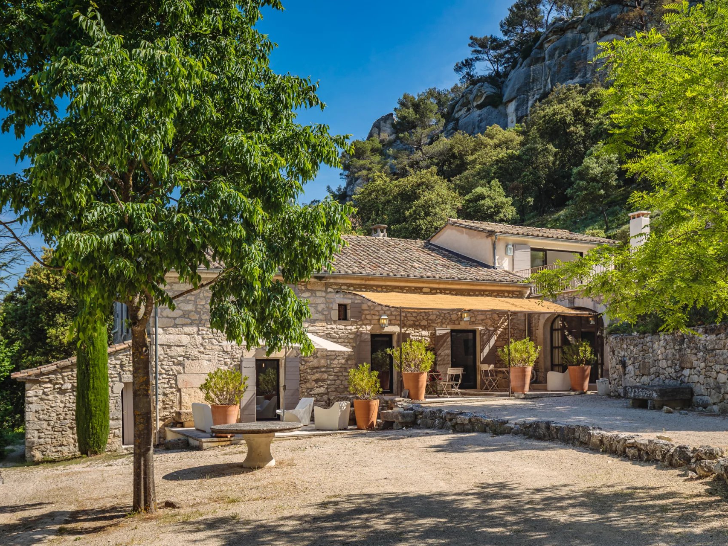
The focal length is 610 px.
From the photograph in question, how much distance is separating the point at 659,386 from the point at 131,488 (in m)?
11.3

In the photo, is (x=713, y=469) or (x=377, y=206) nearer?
(x=713, y=469)

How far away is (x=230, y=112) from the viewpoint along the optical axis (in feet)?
23.8

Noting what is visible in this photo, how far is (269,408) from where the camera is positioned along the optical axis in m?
16.1

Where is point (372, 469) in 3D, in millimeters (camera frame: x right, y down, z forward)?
(122, 2908, 9078)

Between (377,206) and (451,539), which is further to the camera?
(377,206)

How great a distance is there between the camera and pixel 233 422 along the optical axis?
44.1ft

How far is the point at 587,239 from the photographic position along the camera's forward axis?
22.1 meters

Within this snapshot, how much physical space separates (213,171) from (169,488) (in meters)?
4.54

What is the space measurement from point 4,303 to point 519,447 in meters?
16.5

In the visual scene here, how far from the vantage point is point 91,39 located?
246 inches

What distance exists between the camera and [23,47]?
6695 millimetres

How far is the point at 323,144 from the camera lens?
7.54 m

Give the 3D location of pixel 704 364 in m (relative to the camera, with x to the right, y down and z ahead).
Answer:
(7.60, 2.05, 13.49)

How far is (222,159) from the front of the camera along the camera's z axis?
7.10 meters

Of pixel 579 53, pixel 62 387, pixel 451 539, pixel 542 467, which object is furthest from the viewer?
pixel 579 53

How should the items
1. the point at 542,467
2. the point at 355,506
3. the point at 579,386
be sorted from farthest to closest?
the point at 579,386
the point at 542,467
the point at 355,506

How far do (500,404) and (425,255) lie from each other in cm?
718

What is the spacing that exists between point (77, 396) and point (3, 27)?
9.57 metres

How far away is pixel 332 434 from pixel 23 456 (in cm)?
741

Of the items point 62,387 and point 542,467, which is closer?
point 542,467

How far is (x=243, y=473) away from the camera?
375 inches

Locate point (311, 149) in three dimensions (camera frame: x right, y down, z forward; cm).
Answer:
(-65, -152, 759)
